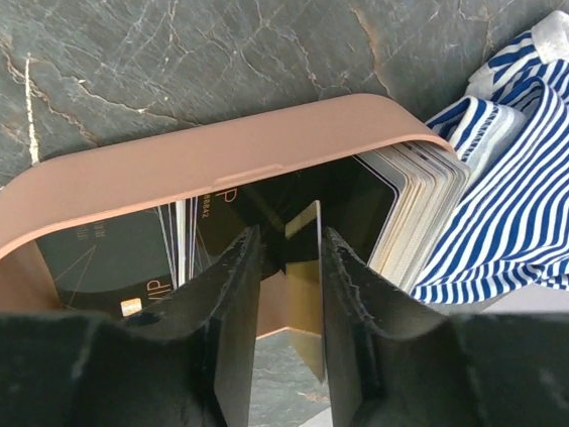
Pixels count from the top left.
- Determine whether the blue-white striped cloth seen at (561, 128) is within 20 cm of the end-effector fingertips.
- yep
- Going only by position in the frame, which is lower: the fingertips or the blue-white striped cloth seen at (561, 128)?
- the fingertips
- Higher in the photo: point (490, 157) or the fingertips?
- point (490, 157)
